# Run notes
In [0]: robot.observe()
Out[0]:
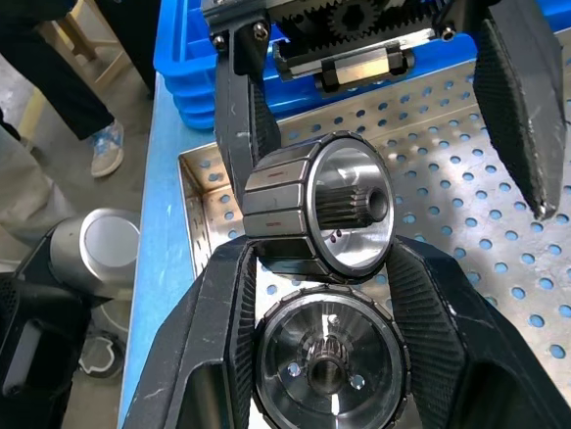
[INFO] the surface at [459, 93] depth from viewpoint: 24.1 cm.
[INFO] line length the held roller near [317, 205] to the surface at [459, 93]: 20.0 cm.
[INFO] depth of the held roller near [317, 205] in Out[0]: 8.5 cm.
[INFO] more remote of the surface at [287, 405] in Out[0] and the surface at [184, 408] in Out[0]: The surface at [287, 405] in Out[0].
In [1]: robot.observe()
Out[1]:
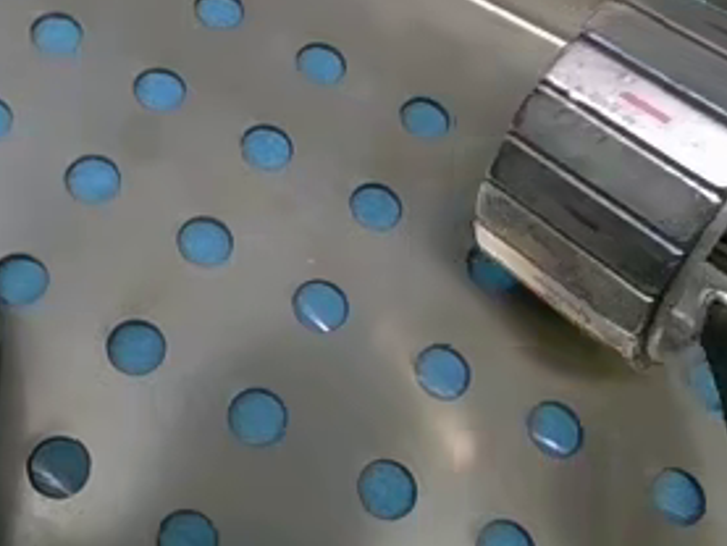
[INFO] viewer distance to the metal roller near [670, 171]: 9.5 cm.
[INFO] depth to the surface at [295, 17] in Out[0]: 12.2 cm.
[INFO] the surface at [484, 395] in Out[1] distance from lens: 10.8 cm.
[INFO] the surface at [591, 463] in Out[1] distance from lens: 10.8 cm.
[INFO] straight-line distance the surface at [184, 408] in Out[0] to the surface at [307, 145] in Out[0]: 5.6 cm.
